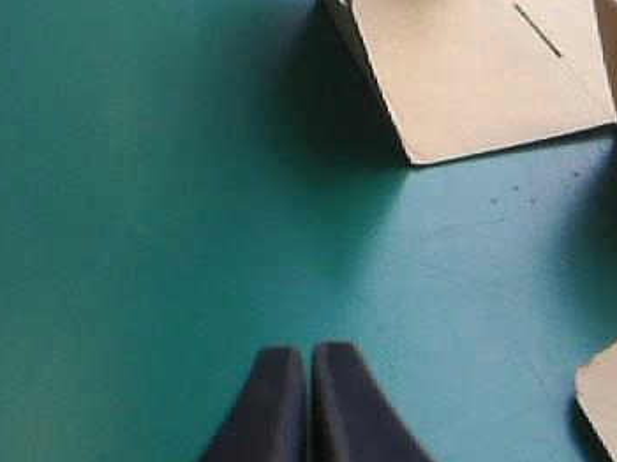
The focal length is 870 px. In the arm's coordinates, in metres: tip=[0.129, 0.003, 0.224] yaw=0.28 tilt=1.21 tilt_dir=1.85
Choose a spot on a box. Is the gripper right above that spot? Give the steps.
Box: pixel (483, 66)
Going straight down, the gripper lands: below the picture
Offset right in the picture ≈ 0.098 m
Offset up in the picture ≈ 0.320 m
Picture right, in the arm's axes = (cos(yaw), sin(yaw)) = (cos(0.28), sin(0.28)) = (0.961, 0.276)
Picture up, in the arm's axes = (-sin(yaw), cos(yaw)) = (-0.276, 0.961)
Move = offset right · picture right + offset up · picture up = 0.098 · (0.961, 0.276) + 0.320 · (-0.276, 0.961) = (0.006, 0.335) m
New position = tip + move = (0.129, 0.003) + (0.006, 0.335) = (0.135, 0.338) m
Distance to move = √(0.006² + 0.335²) = 0.335 m
Lined up (within 0.02 m)? 0.335 ≥ 0.02, so no
